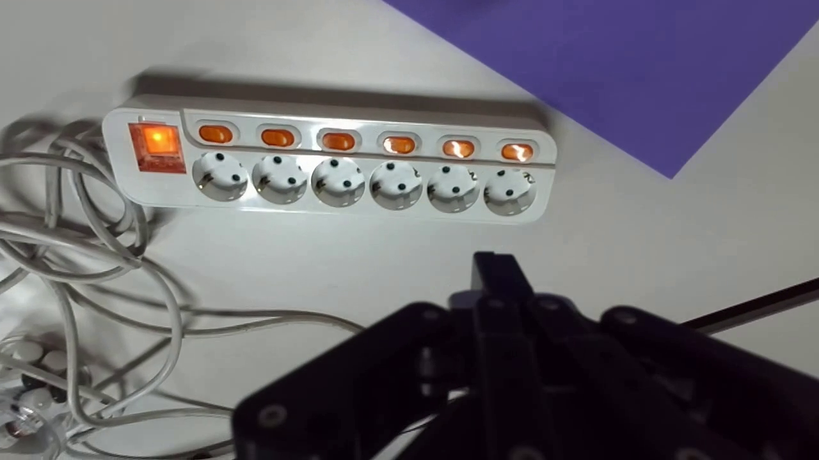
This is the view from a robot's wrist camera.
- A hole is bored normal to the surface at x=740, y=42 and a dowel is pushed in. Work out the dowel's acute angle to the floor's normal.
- Approximately 2 deg.
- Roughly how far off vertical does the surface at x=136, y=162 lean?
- Approximately 88 deg.
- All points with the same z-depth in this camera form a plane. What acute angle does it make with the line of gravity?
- Approximately 60 deg.
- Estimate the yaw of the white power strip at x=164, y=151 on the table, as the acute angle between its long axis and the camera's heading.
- Approximately 84 deg.
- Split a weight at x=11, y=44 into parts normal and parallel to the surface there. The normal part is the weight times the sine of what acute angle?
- Approximately 90 deg.
